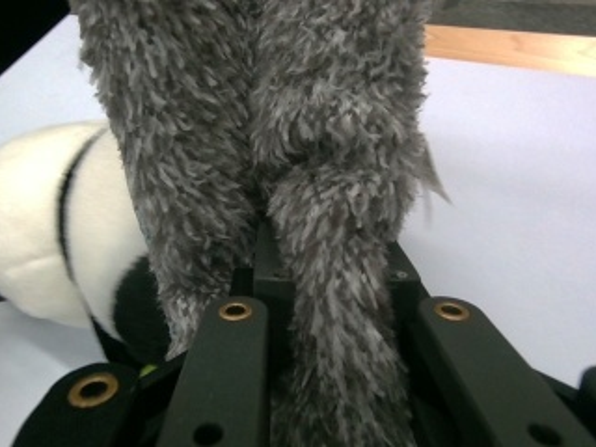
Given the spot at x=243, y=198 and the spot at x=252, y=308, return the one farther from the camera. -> The spot at x=243, y=198
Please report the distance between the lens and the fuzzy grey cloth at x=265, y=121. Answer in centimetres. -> 8.9 cm
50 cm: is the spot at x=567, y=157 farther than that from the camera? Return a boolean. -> False
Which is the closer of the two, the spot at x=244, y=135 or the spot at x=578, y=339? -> The spot at x=244, y=135
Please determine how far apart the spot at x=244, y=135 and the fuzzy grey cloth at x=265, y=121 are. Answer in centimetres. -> 0.8 cm
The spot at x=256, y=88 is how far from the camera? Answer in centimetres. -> 9.2 cm
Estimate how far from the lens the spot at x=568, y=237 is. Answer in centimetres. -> 22.3 cm
